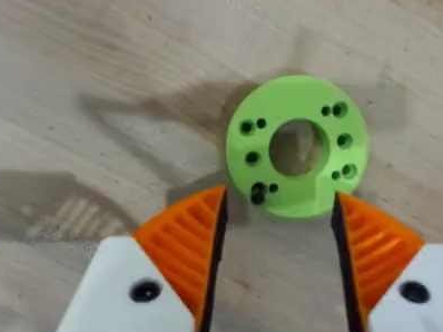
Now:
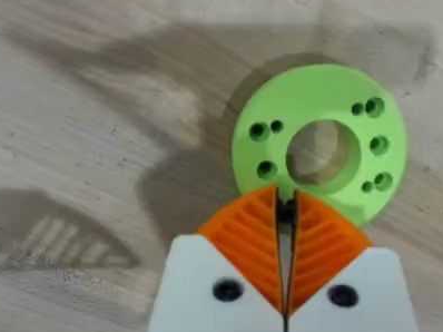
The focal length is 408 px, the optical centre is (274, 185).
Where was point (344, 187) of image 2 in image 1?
[317, 175]
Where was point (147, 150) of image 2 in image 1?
[158, 143]
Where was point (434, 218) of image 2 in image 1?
[397, 208]
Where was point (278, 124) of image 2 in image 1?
[262, 121]
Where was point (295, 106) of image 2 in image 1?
[276, 107]
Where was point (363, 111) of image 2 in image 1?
[331, 113]
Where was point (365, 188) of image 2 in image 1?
[334, 177]
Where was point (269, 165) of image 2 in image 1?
[256, 155]
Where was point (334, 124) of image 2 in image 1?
[308, 122]
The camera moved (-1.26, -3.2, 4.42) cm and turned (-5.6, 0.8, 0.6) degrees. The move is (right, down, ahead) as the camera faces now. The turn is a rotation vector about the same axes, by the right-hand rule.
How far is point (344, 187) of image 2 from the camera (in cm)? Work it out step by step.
Same point in image 1: (317, 175)
Lens distortion: small
With the camera's turn undone = (317, 175) rotated by (5.6, -0.8, -0.6) degrees = (311, 134)
Parallax in y = 134 - 187 = -53 px
Pixels from centre = 134 - 185 = -51 px
Depth = (focal length * move down - pixels from centre * move ahead) / parallax = (408 * (-3.2) - (-51) * 4.42) / (-53) = (-1305.6 - (-225.42)) / (-53) = -1080.18 / (-53) = 20.4 cm
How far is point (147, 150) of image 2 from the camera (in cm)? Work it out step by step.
Same point in image 1: (158, 143)
Lens distortion: small
With the camera's turn undone = (158, 143) rotated by (5.6, -0.8, -0.6) degrees = (149, 103)
Parallax in y = 103 - 150 = -47 px
Pixels from centre = 103 - 185 = -82 px
Depth = (focal length * move down - pixels from centre * move ahead) / parallax = (408 * (-3.2) - (-82) * 4.42) / (-47) = (-1305.6 - (-362.44)) / (-47) = -943.16 / (-47) = 20.1 cm
